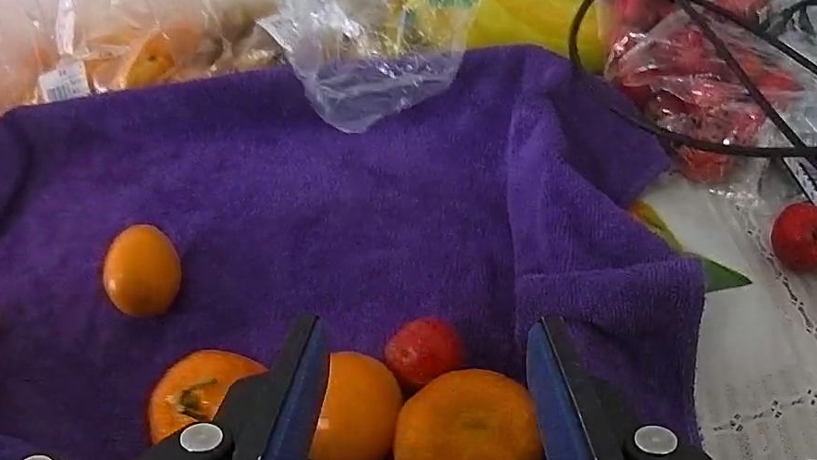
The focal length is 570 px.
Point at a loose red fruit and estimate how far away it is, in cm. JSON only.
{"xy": [802, 237], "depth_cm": 18.1}
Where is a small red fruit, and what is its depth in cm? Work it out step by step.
Pixel: (425, 353)
Opposite edges: (388, 367), (458, 334)
Size in pixels = √((458 - 388)² + (367 - 334)²) = 77 px
Physical size ≈ 2.3 cm
Depth = focal length × physical size / size in pixels = 570 × 2.3 / 77 = 17.0 cm
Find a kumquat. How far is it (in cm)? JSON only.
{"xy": [142, 269], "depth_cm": 19.5}
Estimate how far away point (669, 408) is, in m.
0.145
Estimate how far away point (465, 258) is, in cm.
21.2
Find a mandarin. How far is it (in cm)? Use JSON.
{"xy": [469, 441], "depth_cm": 13.2}
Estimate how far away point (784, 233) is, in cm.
18.6
